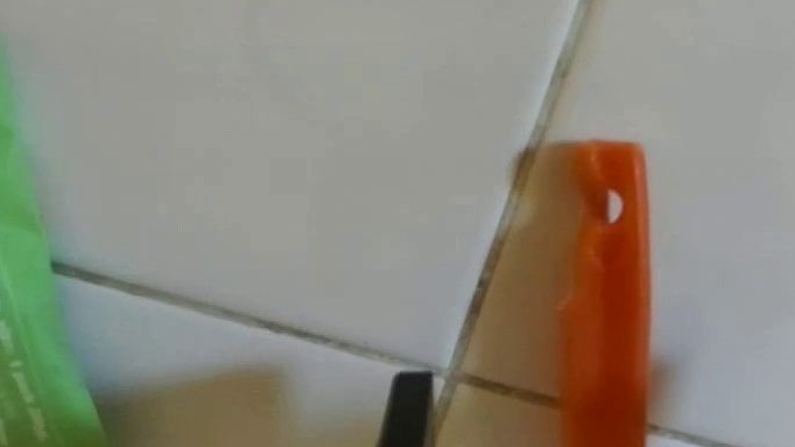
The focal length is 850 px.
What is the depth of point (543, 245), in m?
0.175
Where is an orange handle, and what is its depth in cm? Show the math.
Position in the image: (606, 307)
Opposite edges: (562, 371), (648, 371)
Size in pixels = 648 - 562 = 86 px
True size ~ 1.7 cm
Distance from the camera = focal length * true size / size in pixels = 850 * 1.7 / 86 = 16.8 cm
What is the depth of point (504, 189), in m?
0.170
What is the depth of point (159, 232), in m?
0.173
